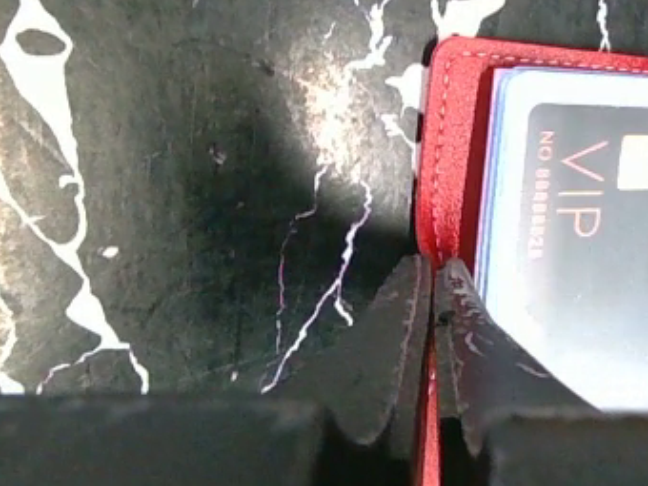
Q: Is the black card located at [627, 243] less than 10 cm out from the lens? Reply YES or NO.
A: NO
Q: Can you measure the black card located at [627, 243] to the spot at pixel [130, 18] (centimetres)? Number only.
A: 10.8
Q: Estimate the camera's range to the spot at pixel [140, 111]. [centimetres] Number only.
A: 13.5
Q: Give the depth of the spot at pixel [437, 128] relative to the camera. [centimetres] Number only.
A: 14.3
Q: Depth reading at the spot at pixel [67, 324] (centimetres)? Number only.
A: 14.3
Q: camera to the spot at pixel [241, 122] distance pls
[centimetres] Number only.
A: 13.8
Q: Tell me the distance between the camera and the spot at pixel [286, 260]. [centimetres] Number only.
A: 14.7
